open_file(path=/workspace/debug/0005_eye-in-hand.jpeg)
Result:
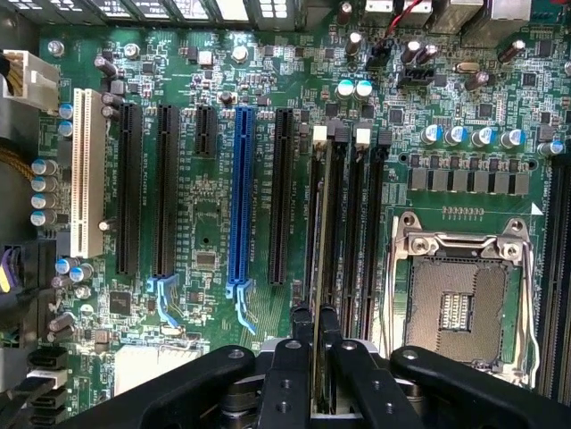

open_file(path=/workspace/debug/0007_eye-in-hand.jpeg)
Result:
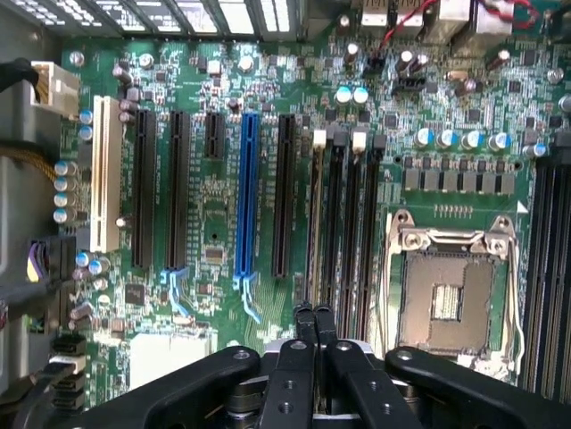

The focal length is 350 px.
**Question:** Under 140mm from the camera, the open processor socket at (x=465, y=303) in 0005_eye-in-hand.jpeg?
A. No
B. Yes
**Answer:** A

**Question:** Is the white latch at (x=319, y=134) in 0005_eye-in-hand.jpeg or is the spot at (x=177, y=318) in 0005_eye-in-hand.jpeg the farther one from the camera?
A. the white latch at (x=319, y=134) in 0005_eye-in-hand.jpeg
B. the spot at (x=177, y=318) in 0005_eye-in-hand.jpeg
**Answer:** B

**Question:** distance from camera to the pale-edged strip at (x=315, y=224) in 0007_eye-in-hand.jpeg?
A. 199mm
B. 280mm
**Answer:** A

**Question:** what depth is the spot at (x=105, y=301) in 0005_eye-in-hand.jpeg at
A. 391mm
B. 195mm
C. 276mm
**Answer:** B

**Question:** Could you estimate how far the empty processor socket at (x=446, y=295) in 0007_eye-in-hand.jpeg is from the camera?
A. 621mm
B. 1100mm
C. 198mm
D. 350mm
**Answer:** C

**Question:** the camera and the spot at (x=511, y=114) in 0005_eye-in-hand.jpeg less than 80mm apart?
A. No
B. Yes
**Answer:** A

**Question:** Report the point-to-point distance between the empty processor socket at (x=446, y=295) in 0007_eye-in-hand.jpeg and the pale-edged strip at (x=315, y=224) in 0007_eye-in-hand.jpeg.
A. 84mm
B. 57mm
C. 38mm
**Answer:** A

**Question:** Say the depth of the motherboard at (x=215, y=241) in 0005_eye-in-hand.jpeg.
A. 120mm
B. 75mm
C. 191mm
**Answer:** C

